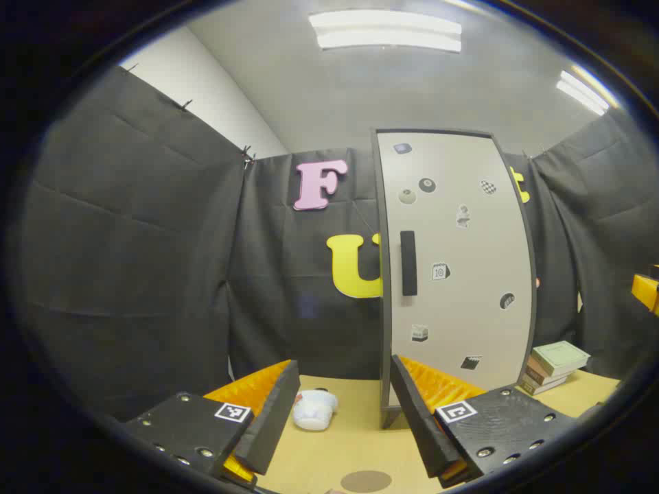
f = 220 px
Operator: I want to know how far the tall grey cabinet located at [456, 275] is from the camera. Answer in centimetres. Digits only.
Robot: 40.6
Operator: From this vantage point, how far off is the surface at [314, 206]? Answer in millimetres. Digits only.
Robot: 1230
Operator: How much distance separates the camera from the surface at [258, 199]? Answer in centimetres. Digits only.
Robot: 131.7
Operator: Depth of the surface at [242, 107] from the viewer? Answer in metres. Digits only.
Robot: 1.967
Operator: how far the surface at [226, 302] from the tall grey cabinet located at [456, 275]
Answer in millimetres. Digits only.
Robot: 1141
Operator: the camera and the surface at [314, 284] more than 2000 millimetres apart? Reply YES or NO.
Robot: NO
